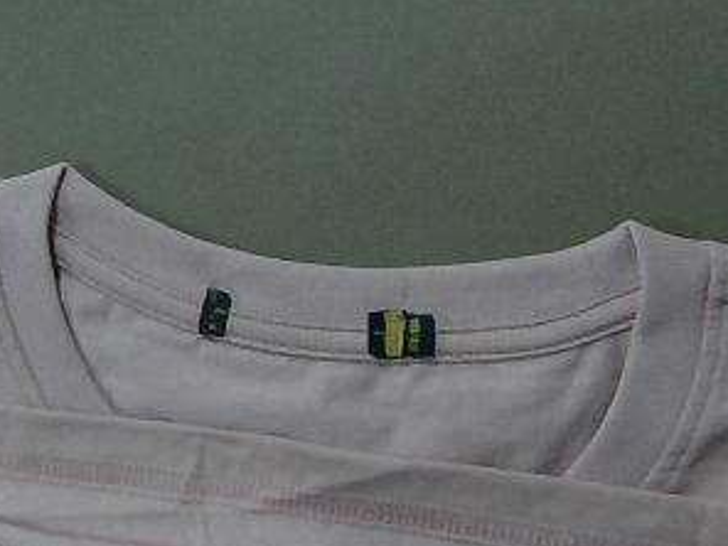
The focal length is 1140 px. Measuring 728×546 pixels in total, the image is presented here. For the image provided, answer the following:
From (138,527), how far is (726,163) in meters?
0.181

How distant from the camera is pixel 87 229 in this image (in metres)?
0.312

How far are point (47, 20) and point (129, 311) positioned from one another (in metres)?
0.085

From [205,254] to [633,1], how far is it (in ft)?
0.425

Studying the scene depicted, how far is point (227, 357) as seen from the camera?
1.012 ft

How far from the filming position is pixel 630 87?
287 mm

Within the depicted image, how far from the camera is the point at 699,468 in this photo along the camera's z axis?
11.43 inches

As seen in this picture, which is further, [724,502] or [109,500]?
[109,500]

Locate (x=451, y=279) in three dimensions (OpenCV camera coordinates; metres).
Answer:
(0.022, 0.001, 0.297)

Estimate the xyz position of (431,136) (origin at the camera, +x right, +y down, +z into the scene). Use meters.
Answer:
(0.018, -0.036, 0.296)

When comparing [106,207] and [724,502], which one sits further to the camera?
[106,207]

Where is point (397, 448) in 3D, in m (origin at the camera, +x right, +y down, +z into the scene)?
(0.008, 0.045, 0.303)

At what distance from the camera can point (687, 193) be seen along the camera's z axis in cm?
28.6

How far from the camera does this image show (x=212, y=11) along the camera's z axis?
0.997 feet

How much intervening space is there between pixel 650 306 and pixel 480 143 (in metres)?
0.058

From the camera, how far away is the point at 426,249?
0.298 m

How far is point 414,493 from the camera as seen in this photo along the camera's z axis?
302 millimetres

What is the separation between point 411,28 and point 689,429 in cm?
12.2

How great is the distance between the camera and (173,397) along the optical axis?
0.311 metres

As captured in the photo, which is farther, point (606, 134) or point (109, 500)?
point (109, 500)

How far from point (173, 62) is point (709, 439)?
0.555ft
